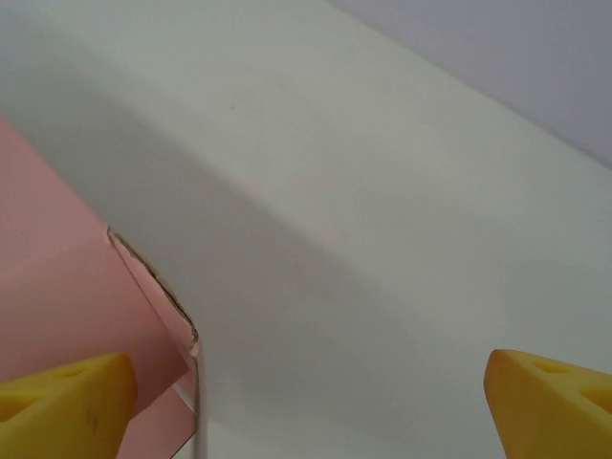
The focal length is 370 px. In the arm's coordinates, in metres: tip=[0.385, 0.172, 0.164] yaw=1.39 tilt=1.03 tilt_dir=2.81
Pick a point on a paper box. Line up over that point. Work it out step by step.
Paper box: pixel (81, 296)
Going straight down, the gripper lands at: (251, 419)
Error right in the image ~ -0.058 m
Error up in the image ~ 0.015 m
Image right, in the arm's axes = (cos(yaw), sin(yaw)) = (cos(1.39), sin(1.39)) = (0.180, 0.984)
Image up, in the arm's axes = (-sin(yaw), cos(yaw)) = (-0.984, 0.180)
Move = error right * image right + error up * image up = -0.058 * (0.180, 0.984) + 0.015 * (-0.984, 0.180) = (-0.025, -0.054) m
New position = tip + move = (0.385, 0.172) + (-0.025, -0.054) = (0.360, 0.118) m
Length of the move = sqrt((-0.025)**2 + (-0.054)**2) = 0.060 m
Lined up already (within 0.02 m)? 0.060 >= 0.02, so no
